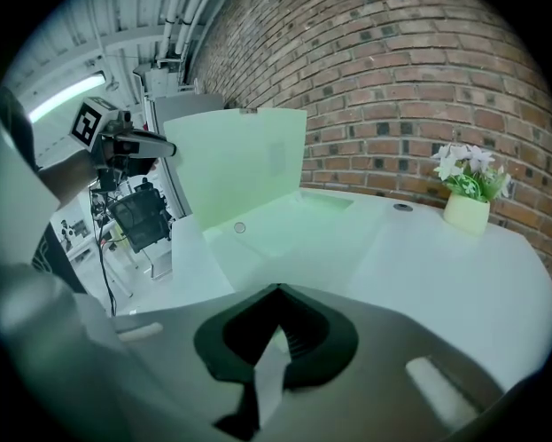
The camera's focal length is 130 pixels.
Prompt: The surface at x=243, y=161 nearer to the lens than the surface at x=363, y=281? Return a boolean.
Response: False

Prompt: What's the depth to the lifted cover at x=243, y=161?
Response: Around 28.1 centimetres.

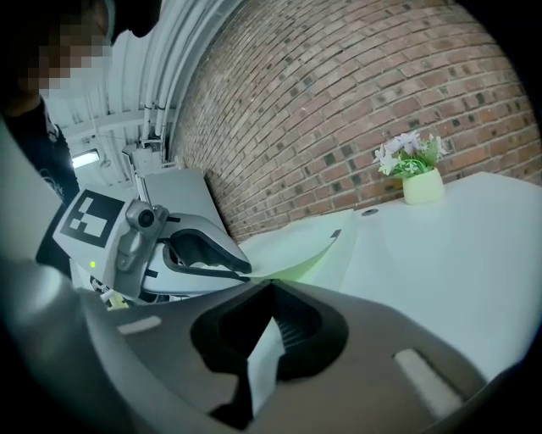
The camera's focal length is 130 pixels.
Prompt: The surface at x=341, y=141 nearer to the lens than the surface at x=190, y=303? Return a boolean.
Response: False

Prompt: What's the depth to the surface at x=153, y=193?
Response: Around 75.3 centimetres.

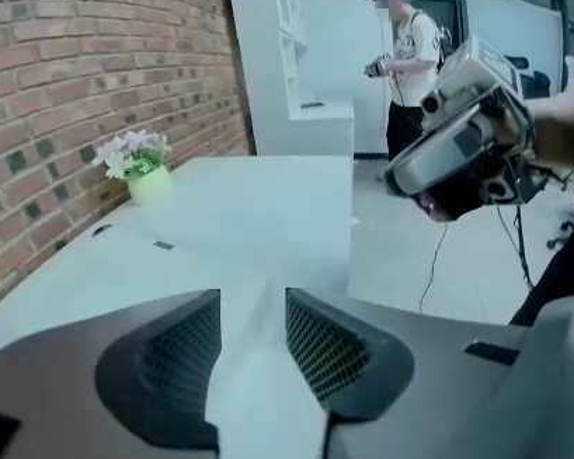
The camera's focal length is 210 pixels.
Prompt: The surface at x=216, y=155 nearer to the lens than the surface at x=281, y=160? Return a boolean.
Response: False

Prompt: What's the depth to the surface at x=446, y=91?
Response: Around 16.1 centimetres.

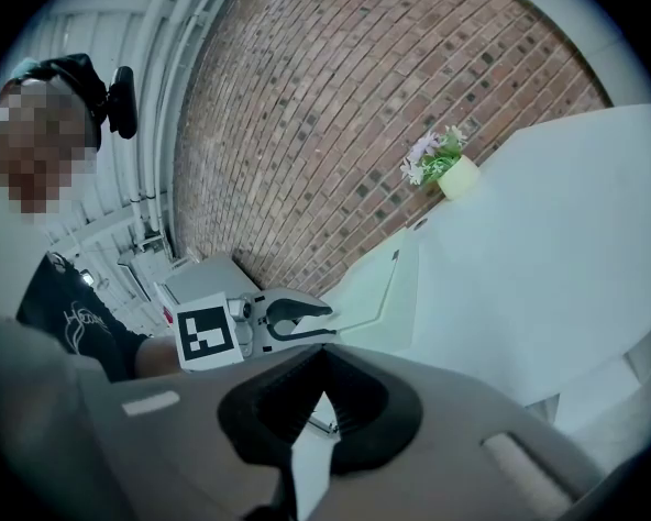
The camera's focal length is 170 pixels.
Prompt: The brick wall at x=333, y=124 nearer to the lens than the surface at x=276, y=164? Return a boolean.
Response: True

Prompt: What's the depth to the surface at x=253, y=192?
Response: Around 86.9 centimetres.

